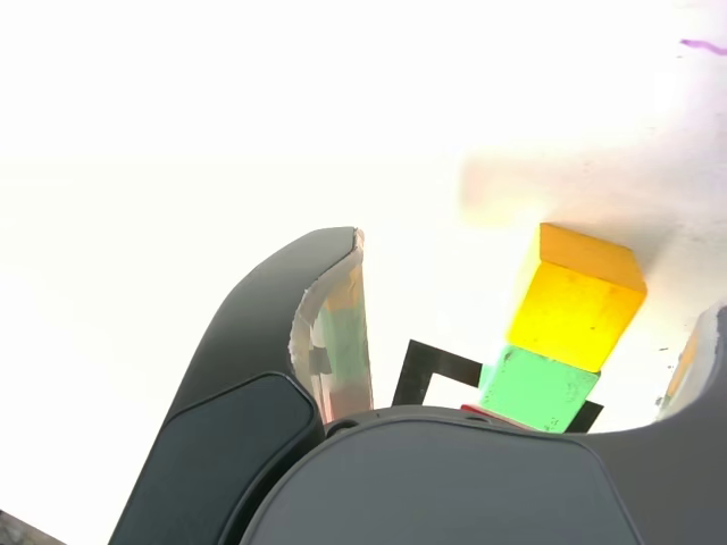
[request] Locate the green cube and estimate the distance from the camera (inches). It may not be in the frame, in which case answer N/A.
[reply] [536, 387], 8 inches
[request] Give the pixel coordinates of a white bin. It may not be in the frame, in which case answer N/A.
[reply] N/A
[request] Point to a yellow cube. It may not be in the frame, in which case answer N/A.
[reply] [578, 304]
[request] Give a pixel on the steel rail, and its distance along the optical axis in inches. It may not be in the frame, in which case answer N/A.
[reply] N/A
